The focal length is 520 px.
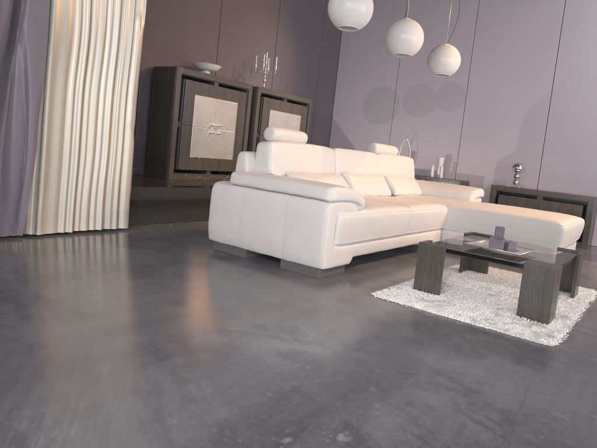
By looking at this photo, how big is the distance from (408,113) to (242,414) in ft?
20.3

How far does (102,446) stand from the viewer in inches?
46.0

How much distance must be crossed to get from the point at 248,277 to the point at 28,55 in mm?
1758

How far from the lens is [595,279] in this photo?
12.5ft

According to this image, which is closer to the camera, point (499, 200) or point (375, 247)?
point (375, 247)

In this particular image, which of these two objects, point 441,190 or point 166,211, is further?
point 441,190

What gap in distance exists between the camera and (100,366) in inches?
61.5

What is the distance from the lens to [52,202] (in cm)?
328

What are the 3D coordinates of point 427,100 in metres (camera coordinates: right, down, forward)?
(1.73, -1.31, 6.93)

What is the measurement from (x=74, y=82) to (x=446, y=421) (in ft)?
9.64

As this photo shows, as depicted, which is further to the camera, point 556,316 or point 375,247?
point 375,247

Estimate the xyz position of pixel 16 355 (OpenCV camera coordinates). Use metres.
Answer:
(-0.86, 0.48, 1.57)

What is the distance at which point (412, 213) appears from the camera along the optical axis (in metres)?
3.73

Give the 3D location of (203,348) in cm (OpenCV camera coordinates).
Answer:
(-33, 52, 178)

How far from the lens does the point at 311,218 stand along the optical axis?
2.92m

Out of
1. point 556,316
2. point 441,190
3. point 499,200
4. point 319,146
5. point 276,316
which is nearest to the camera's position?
point 276,316

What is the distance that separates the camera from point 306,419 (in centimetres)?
138

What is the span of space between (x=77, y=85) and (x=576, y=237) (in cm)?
408

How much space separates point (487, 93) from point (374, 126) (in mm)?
1601

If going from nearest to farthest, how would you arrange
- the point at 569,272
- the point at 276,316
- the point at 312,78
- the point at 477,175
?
the point at 276,316, the point at 569,272, the point at 477,175, the point at 312,78

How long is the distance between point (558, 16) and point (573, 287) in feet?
13.6

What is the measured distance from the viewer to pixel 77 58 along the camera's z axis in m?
3.29

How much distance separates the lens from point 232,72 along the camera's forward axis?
19.7 feet
